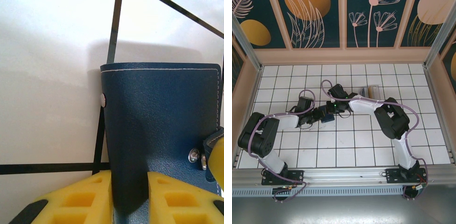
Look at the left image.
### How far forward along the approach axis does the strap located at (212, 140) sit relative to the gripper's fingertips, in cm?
1.7 centimeters

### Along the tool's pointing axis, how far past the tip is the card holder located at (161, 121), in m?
0.010 meters

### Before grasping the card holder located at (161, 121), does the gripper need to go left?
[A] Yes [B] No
B

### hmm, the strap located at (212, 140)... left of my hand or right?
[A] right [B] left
A

